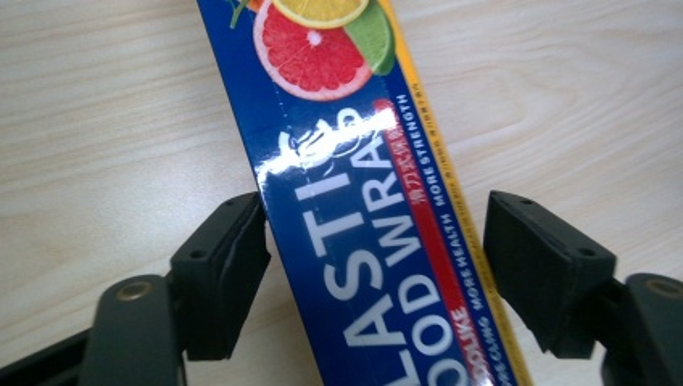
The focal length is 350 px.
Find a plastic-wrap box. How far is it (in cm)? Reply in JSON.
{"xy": [361, 242], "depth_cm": 8.0}
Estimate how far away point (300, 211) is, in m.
0.080
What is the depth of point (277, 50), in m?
0.083
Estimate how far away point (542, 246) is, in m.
0.070
